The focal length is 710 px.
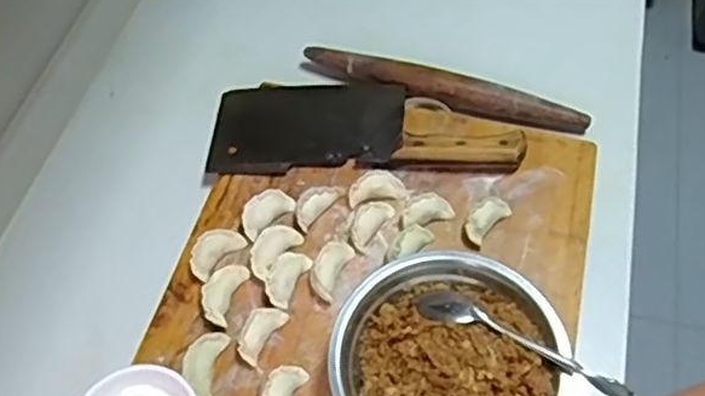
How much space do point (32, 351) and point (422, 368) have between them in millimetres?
353

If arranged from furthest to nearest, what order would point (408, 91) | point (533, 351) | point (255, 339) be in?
1. point (408, 91)
2. point (255, 339)
3. point (533, 351)

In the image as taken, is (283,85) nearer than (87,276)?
No

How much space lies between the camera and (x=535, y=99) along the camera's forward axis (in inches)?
28.57

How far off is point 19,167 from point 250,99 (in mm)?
246

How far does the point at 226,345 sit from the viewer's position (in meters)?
0.592

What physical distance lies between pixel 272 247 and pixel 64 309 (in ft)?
0.670

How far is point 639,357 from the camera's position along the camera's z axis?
1.440 metres

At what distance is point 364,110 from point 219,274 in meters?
0.227

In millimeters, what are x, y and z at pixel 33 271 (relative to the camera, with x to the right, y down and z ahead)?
(-303, 70, 676)

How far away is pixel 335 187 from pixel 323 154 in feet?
0.133

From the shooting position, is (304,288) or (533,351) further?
(304,288)

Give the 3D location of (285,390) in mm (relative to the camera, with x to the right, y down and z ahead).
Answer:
(-53, 152, 560)

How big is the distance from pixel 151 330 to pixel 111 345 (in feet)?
0.175

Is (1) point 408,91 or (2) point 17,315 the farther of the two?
(1) point 408,91

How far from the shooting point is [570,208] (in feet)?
2.171

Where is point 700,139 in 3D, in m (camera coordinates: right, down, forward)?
(0.954, -0.159, 1.915)

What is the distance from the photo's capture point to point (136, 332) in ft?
2.129

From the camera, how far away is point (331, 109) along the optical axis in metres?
0.731

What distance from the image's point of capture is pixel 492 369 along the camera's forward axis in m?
0.508

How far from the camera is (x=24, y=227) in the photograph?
70.6 centimetres

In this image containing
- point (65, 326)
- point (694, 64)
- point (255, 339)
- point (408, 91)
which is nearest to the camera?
point (255, 339)

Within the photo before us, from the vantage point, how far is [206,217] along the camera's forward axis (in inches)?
26.38
